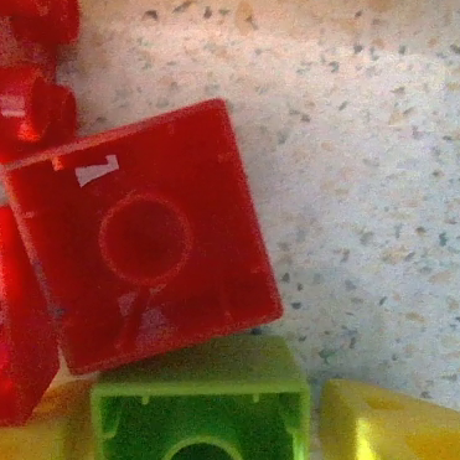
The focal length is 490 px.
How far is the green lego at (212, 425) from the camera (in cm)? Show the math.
True span ≈ 3.1 cm
Edge pixels: (93, 425), (309, 425)
Apparent span = 309 - 93 = 216 px
Distance from the camera = focal length * true span / apparent span = 490 * 3.1 / 216 = 7.0 cm
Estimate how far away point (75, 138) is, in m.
0.09
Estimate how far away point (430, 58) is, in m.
0.09
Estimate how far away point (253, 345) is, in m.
0.09
